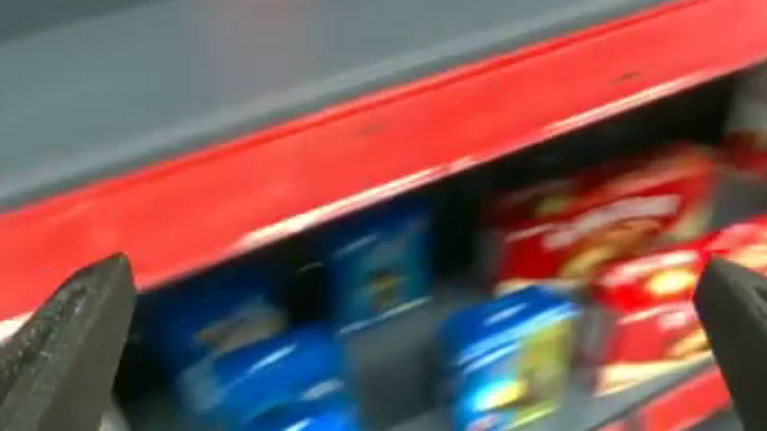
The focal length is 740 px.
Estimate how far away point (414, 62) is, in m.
0.292
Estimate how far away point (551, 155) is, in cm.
77.8
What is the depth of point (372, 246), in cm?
66.9
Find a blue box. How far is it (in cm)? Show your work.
Pixel: (507, 337)
Edge pixels: (449, 383), (570, 340)
Size in pixels = √((570 - 449)² + (383 - 340)²) = 128 px
Real size ≈ 10.8 cm
Distance from the camera = focal length × real size / size in pixels = 740 × 10.8 / 128 = 62.4 cm
